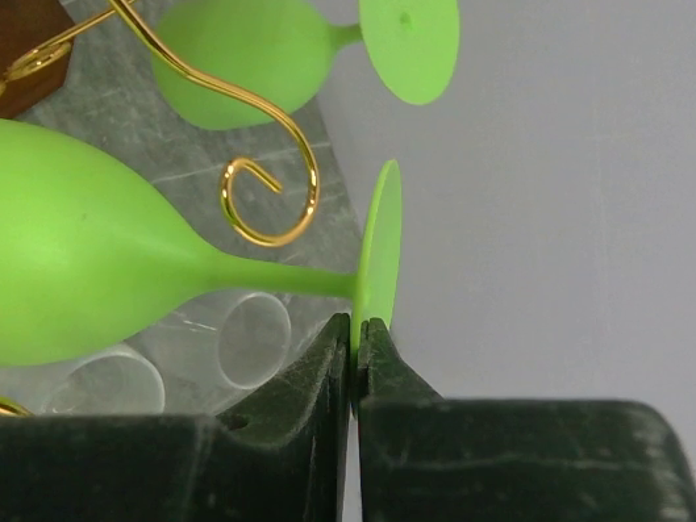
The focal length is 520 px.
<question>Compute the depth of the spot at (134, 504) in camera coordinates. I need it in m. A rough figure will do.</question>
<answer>0.03m</answer>
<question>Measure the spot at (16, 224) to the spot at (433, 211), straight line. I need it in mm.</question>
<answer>472mm</answer>
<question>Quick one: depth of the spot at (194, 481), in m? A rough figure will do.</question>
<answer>0.03m</answer>
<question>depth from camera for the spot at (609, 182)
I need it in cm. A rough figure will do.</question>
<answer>43cm</answer>
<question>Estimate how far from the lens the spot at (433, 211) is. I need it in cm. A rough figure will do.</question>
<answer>57cm</answer>
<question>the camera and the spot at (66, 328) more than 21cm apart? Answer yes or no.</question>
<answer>No</answer>
